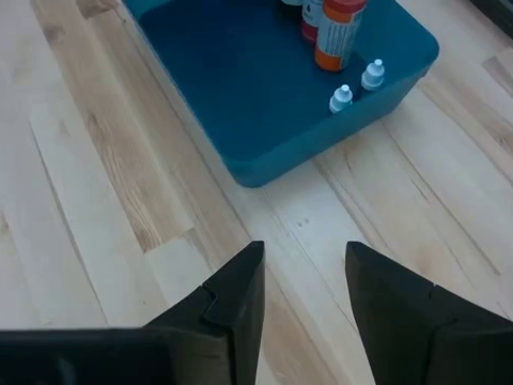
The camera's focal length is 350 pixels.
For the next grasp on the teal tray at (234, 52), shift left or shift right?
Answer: Left.
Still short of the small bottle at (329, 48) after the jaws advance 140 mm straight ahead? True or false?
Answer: True.
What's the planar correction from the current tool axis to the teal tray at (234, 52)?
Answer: Left: 4.9 cm, up: 6.6 cm.
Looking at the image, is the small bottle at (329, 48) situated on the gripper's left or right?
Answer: Right.
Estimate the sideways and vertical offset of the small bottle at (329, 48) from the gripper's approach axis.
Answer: Right: 4.0 cm, up: 6.9 cm.
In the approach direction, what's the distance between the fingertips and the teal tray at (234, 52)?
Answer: 27.4 cm.
